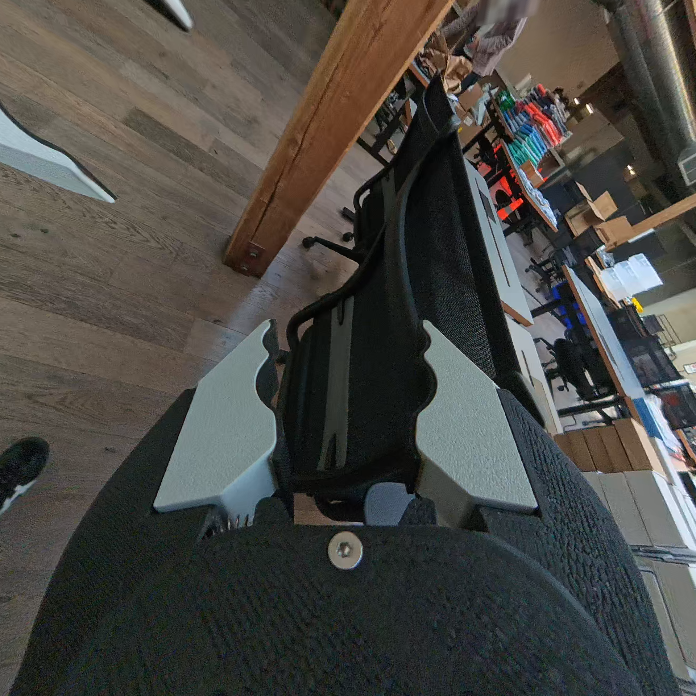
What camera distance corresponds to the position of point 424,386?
0.334ft

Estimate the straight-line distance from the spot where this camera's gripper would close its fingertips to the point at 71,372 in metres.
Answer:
1.140

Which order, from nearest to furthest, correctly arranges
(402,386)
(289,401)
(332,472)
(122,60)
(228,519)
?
(228,519) → (402,386) → (332,472) → (289,401) → (122,60)

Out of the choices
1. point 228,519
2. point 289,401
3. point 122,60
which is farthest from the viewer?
point 122,60

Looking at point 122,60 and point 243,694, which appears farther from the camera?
point 122,60

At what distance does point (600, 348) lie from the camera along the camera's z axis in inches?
82.09

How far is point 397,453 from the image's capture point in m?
0.354

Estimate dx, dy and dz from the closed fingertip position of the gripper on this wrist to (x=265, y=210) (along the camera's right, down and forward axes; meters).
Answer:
(-0.321, -0.521, 0.981)

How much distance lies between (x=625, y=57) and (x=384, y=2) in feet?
23.499

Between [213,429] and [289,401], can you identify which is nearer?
[213,429]

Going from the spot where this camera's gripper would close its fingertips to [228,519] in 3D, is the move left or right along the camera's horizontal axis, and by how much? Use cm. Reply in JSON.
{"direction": "left", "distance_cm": 2.6}

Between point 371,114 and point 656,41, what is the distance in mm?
6705

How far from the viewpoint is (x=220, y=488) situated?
0.063m

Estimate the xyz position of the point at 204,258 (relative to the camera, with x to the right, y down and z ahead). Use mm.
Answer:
(-657, -408, 1334)

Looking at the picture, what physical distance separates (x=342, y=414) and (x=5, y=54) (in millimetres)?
1953

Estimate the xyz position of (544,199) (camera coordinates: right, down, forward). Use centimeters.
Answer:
(241.8, -182.4, 359.7)

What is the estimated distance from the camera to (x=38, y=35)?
1275 millimetres

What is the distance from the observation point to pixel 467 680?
0.124 ft

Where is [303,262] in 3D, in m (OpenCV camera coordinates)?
(-0.263, -0.499, 1.714)

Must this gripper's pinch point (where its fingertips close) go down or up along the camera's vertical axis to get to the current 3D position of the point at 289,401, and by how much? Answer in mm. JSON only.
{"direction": "down", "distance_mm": 155}

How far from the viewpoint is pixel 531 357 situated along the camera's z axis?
1.287m

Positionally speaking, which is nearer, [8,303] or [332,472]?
[332,472]

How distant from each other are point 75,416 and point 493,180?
4965 millimetres

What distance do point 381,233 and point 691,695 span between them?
971 millimetres

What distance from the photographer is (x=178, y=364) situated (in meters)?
1.097

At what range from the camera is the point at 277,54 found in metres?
2.559

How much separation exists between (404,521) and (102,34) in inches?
98.59
